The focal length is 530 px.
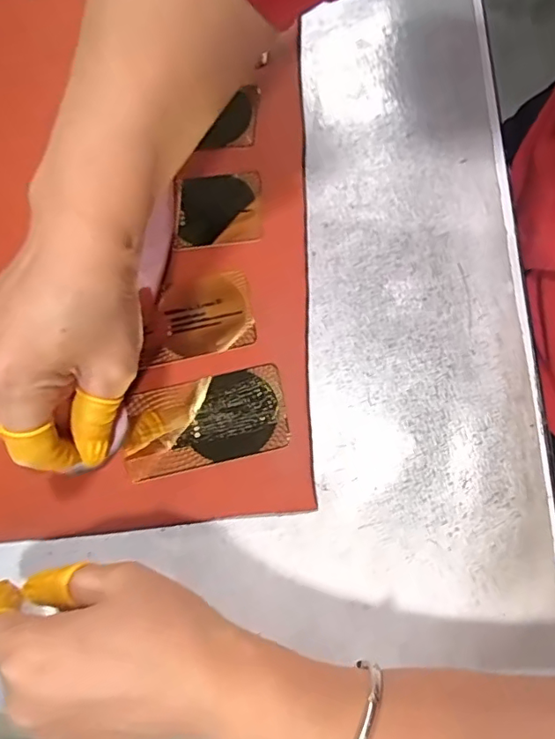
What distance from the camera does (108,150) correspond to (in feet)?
0.865

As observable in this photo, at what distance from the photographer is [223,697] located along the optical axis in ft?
0.653

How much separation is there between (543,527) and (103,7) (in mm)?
297

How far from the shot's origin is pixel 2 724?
0.874 feet

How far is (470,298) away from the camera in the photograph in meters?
0.294

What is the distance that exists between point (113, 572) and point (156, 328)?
140 mm

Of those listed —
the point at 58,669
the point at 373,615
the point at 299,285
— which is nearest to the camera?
the point at 58,669

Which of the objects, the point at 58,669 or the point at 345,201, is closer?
the point at 58,669

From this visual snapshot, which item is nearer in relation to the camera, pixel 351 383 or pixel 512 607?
pixel 512 607

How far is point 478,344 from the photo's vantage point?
281mm

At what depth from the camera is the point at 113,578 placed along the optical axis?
23.2 cm

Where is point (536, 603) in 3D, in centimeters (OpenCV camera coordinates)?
(12.5, 11.3, 22.1)

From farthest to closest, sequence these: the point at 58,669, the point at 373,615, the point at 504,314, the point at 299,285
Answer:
1. the point at 299,285
2. the point at 504,314
3. the point at 373,615
4. the point at 58,669

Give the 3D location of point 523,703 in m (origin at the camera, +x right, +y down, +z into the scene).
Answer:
(0.098, 0.133, 0.178)

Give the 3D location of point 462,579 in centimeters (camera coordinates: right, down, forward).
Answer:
(9.2, 10.3, 23.5)

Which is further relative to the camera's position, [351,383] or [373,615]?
[351,383]

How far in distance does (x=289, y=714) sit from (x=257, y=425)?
140 mm

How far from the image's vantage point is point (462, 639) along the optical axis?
22.3 cm

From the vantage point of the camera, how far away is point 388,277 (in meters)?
0.314

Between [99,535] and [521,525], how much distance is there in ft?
0.716

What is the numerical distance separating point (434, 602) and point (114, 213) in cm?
23.1

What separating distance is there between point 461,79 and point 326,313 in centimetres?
19.1

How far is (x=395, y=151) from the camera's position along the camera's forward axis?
34.9 cm
